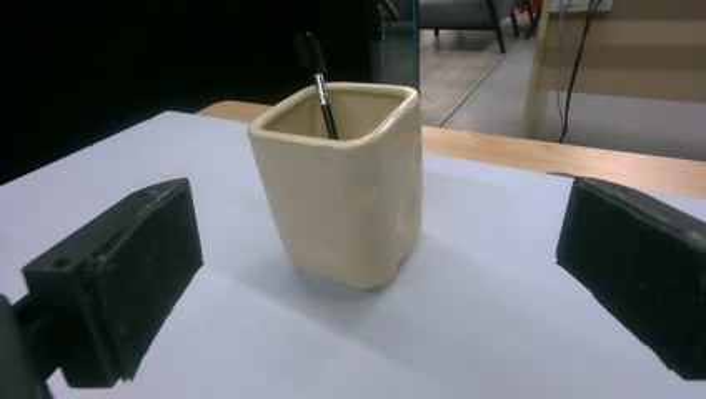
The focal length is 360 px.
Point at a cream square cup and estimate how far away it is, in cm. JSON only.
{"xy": [340, 185], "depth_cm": 17.8}
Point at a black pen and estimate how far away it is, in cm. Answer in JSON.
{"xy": [322, 92], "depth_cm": 23.4}
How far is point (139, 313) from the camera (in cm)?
6.7
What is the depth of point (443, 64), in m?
2.872
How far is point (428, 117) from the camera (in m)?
2.076
